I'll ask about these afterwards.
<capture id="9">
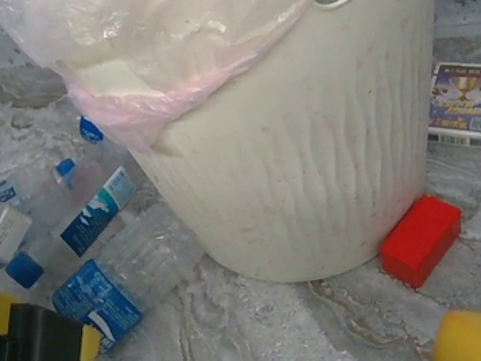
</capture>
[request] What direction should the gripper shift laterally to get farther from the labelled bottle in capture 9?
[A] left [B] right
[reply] B
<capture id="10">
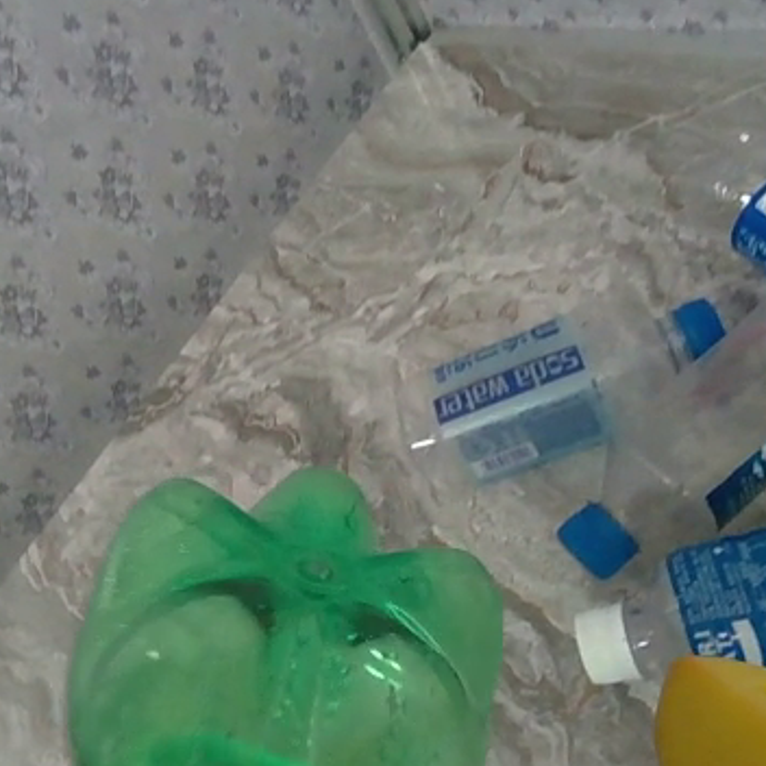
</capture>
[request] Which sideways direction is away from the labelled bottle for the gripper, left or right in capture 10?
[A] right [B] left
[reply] B
